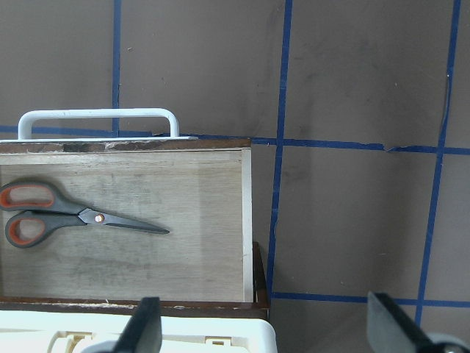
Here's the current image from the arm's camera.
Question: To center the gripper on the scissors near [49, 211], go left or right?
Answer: left

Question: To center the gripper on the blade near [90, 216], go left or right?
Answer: left

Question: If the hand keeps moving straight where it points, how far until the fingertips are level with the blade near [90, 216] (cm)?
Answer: 23.0cm

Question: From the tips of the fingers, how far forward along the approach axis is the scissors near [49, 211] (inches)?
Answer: 8.9in

